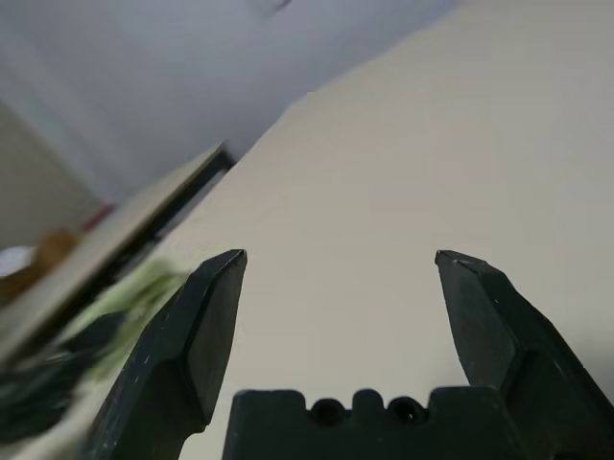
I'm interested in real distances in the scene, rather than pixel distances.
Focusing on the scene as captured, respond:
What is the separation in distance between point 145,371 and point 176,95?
6.275ft

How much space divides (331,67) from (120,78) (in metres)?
1.142

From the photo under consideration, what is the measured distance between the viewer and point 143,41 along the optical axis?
5.360 ft

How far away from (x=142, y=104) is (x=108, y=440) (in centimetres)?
211.9

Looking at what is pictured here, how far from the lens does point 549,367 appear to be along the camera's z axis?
0.073 m

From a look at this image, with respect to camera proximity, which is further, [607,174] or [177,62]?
[177,62]

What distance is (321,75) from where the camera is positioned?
4.521 feet

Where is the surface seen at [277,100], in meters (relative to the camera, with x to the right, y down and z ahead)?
(-0.098, -0.526, 1.547)

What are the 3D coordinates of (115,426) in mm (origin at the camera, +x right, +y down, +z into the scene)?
(-32, 34, 63)

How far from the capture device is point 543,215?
242mm

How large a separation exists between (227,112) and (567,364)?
177.3cm

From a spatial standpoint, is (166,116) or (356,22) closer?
(356,22)

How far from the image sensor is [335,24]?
122.2 cm

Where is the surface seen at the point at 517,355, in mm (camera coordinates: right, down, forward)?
(45, 26, 77)

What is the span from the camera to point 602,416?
0.205ft

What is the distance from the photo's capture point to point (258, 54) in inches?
56.46

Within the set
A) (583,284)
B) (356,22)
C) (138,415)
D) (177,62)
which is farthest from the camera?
(177,62)

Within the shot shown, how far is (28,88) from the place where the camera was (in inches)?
86.30

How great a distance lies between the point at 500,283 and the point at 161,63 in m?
1.878

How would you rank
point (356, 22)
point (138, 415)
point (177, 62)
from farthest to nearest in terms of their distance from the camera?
point (177, 62), point (356, 22), point (138, 415)

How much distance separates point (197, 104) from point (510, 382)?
186.5 centimetres

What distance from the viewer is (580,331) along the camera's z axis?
0.175m

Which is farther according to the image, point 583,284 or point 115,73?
point 115,73
